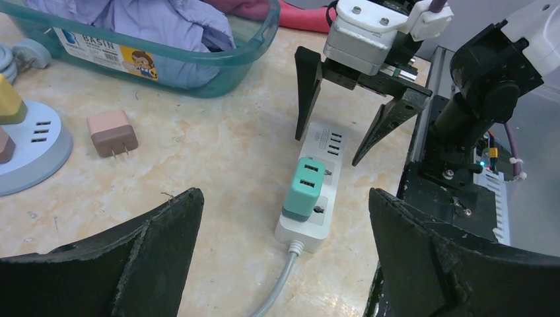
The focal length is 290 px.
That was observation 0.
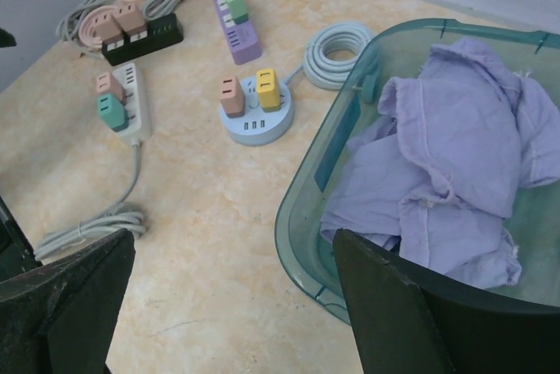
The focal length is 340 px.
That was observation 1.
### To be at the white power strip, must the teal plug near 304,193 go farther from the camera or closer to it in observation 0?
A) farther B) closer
A

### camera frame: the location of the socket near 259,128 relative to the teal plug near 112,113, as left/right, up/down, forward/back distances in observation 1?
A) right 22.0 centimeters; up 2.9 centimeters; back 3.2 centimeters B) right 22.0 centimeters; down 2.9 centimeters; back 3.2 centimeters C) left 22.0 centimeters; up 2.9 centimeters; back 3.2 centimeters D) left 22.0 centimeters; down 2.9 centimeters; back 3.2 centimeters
B

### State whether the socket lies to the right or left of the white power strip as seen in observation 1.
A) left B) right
B

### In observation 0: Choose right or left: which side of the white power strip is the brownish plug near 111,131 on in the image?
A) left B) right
A

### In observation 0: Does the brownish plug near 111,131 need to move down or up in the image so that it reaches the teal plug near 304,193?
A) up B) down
B

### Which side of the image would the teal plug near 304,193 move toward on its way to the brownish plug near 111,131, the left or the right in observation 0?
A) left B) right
A

